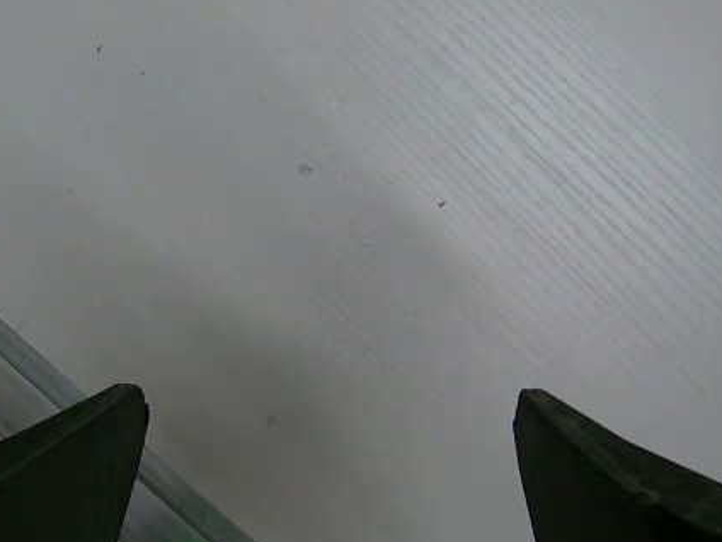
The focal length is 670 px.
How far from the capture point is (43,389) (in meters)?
0.283

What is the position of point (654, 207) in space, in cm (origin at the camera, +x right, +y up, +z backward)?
(11.7, 2.5, -26.9)

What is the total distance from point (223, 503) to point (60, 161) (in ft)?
0.519

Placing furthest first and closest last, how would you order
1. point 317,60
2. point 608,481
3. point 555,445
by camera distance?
point 317,60 → point 555,445 → point 608,481

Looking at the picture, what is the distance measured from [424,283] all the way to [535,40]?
0.103m

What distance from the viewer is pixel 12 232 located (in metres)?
0.275

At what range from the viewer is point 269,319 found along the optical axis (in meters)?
0.275

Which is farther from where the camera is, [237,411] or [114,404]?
[237,411]

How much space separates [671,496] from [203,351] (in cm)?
22.0

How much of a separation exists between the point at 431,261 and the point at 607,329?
3.02 inches

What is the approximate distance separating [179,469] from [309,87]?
6.59 inches

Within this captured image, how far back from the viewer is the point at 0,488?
8.9 cm

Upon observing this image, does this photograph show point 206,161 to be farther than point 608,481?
Yes

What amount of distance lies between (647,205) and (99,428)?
0.226 meters

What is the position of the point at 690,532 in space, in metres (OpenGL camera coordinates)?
(0.035, -0.028, -0.070)

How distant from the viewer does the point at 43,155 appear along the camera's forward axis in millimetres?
273

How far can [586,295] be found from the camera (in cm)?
27.2

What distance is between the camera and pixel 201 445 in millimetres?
279

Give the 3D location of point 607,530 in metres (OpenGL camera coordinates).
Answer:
(0.035, -0.037, -0.092)

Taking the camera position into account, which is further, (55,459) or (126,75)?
(126,75)

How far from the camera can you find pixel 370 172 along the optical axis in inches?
10.67

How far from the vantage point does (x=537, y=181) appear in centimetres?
27.0

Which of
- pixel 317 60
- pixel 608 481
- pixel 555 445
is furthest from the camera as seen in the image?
pixel 317 60
